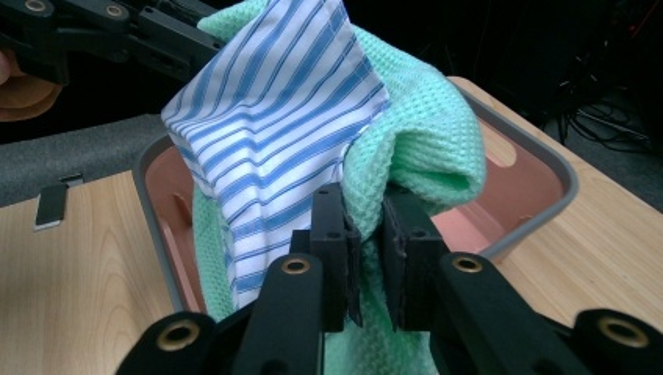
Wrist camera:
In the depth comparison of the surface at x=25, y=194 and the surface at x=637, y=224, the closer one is the surface at x=637, y=224.
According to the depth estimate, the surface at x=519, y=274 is 282 millimeters from the camera.
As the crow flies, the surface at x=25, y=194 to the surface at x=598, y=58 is 2283 millimeters.
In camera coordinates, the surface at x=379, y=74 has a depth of 117 millimeters.
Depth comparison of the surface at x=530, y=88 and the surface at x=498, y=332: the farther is the surface at x=530, y=88.
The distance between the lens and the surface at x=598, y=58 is 1395 millimeters.
